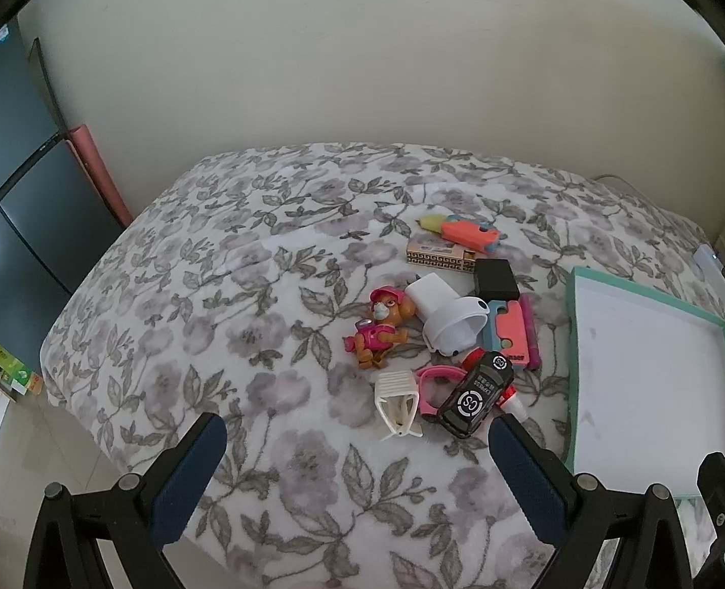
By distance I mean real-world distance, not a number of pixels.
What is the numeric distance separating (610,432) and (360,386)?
241 millimetres

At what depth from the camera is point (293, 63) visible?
0.530 meters

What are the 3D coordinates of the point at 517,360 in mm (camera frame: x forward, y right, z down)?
(240, 134, 54)

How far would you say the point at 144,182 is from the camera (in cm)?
102.9

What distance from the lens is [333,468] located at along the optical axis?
22.2 cm

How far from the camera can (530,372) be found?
9.84 inches

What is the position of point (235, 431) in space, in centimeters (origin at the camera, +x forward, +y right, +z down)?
(25.2, -11.8, 12.6)

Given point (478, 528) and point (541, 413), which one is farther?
point (541, 413)

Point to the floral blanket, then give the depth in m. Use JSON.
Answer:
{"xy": [266, 303], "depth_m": 0.348}

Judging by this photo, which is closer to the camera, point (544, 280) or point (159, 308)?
point (544, 280)

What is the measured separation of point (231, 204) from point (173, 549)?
1.755 feet

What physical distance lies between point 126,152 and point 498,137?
4.313 ft

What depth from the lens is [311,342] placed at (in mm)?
304

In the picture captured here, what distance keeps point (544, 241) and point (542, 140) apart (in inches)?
10.81

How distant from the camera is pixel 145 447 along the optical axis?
0.246 metres

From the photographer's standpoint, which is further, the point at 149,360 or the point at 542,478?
the point at 149,360

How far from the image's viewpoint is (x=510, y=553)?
153 mm

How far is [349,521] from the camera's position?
7.54 inches
